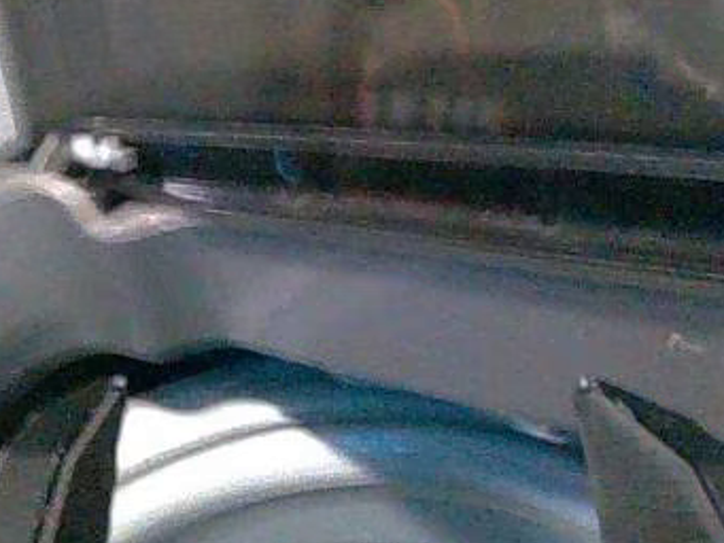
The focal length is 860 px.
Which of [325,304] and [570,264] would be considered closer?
[570,264]

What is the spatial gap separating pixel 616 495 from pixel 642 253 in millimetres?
161

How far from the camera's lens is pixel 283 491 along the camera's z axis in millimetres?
412

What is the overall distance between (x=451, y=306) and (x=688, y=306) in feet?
0.262

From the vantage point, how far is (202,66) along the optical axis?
1.159 ft

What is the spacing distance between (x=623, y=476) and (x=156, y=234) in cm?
28.0

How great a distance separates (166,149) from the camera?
1.175 feet

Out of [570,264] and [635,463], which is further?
[570,264]

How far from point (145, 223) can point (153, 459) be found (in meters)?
0.121

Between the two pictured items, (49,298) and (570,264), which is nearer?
(570,264)

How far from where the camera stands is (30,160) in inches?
15.07

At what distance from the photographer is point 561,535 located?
39.8 centimetres

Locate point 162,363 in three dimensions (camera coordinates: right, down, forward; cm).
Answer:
(-9.5, 4.4, 40.1)

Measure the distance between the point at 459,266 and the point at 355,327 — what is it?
6.3cm

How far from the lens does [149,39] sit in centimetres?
35.7

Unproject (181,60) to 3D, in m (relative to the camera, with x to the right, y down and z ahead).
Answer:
(-0.076, -0.088, 0.356)

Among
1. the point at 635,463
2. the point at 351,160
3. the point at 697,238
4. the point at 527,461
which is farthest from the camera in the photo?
the point at 527,461

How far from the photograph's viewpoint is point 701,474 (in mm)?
86

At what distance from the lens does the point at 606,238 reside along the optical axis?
0.861 ft

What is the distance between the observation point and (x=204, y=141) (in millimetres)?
347

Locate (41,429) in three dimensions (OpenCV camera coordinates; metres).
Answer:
(-0.034, 0.017, 0.087)

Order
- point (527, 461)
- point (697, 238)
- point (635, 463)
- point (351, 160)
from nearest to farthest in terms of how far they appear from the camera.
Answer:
point (635, 463), point (697, 238), point (351, 160), point (527, 461)

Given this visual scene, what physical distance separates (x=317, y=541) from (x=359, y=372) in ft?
0.433
